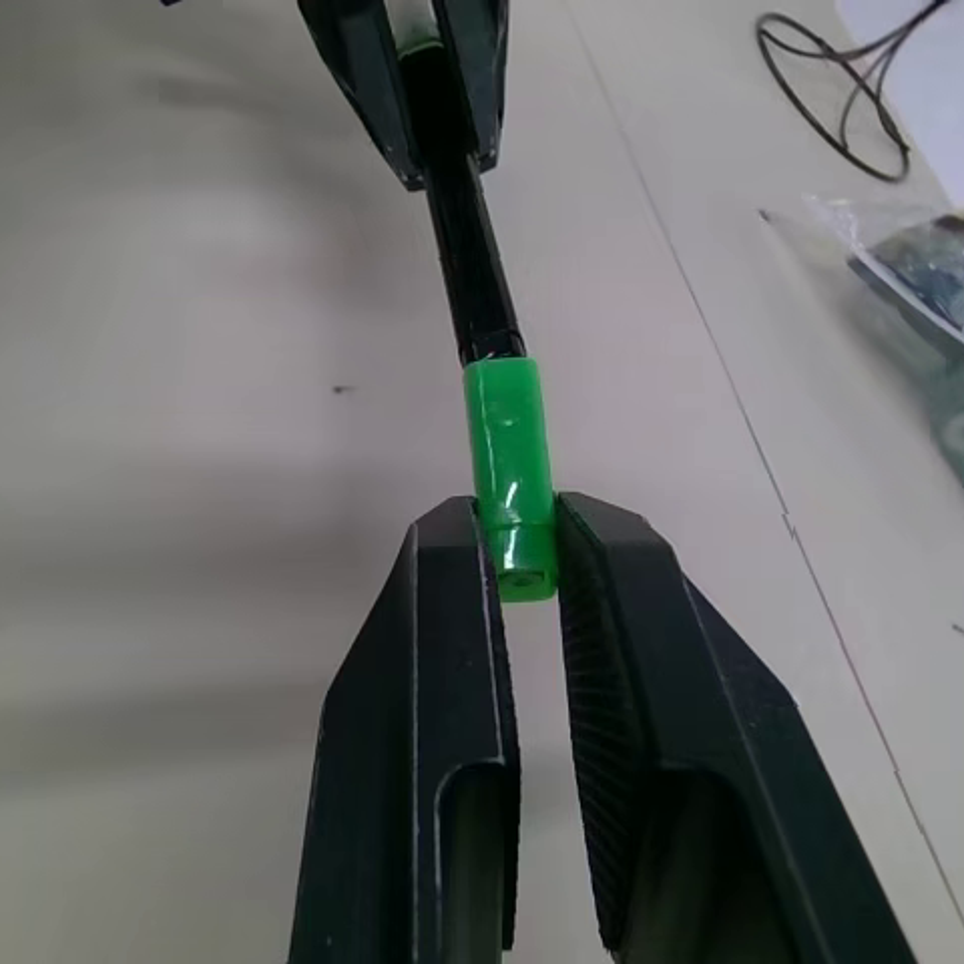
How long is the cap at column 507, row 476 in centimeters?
3.3
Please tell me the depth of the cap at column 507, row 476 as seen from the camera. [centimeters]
10.2
